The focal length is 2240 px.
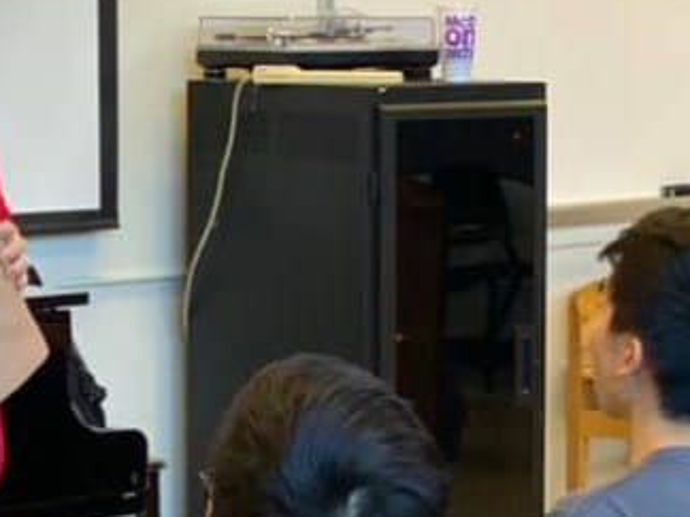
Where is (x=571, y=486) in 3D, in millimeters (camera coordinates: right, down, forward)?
(567, 569, 5586)

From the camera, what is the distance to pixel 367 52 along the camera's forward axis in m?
4.83

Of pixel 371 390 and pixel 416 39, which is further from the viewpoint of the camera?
pixel 416 39

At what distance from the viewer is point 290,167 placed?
4744mm

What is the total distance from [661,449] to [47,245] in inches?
104

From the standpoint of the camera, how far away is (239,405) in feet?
5.55

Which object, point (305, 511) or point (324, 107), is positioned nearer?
point (305, 511)

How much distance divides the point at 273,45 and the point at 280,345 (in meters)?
0.65

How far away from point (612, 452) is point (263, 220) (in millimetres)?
1340

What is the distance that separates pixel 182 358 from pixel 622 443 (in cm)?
122

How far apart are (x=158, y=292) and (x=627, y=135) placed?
140 centimetres

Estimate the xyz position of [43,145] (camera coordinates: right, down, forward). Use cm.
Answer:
(-64, -24, 474)

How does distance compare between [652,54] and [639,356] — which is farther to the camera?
[652,54]

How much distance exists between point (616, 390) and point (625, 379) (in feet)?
0.07

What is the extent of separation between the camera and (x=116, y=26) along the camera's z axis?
15.8 feet

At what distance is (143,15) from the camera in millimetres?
4909

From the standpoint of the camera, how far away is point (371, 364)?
4637mm

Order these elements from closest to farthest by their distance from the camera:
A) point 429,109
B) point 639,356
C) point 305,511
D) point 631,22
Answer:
point 305,511 < point 639,356 < point 429,109 < point 631,22

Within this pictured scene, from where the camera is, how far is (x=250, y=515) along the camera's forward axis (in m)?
1.63

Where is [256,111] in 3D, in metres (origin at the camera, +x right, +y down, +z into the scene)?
(-0.19, -0.31, 4.78)

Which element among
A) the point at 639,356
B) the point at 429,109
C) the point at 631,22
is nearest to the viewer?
the point at 639,356

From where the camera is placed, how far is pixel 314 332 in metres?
4.72

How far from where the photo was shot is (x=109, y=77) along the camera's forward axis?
15.8 feet
